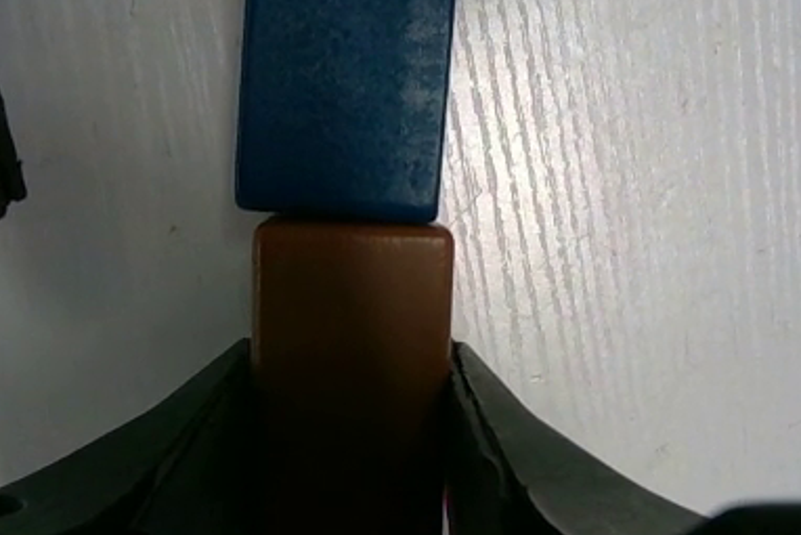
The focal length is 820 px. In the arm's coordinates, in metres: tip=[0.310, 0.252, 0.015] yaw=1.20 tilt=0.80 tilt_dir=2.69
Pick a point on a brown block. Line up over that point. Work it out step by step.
Brown block: pixel (349, 382)
Spot straight below the gripper: (351, 359)
Error right in the picture ≈ -0.001 m
Error up in the picture ≈ 0.003 m
Picture right, in the arm's axes = (cos(yaw), sin(yaw)) = (cos(1.20), sin(1.20)) = (0.362, 0.932)
Picture up, in the arm's axes = (-sin(yaw), cos(yaw)) = (-0.932, 0.362)
Move = error right · picture right + error up · picture up = -0.001 · (0.362, 0.932) + 0.003 · (-0.932, 0.362) = (-0.003, 0.000) m
Target = tip + move = (0.310, 0.252) + (-0.003, 0.000) = (0.307, 0.252) m
Distance to move = √((-0.003)² + 0.000²) = 0.003 m
Lined up to begin with (within 0.02 m)? 0.003 < 0.02, so yes
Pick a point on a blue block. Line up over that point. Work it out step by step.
Blue block: pixel (351, 1)
Spot straight below the gripper: (351, 359)
Error right in the picture ≈ -0.001 m
Error up in the picture ≈ 0.058 m
Picture right, in the arm's axes = (cos(yaw), sin(yaw)) = (cos(1.20), sin(1.20)) = (0.362, 0.932)
Picture up, in the arm's axes = (-sin(yaw), cos(yaw)) = (-0.932, 0.362)
Move = error right · picture right + error up · picture up = -0.001 · (0.362, 0.932) + 0.058 · (-0.932, 0.362) = (-0.054, 0.020) m
Target = tip + move = (0.310, 0.252) + (-0.054, 0.020) = (0.256, 0.272) m
Distance to move = √((-0.054)² + 0.020²) = 0.058 m
Lined up to begin with (within 0.02 m)? 0.058 ≥ 0.02, so no
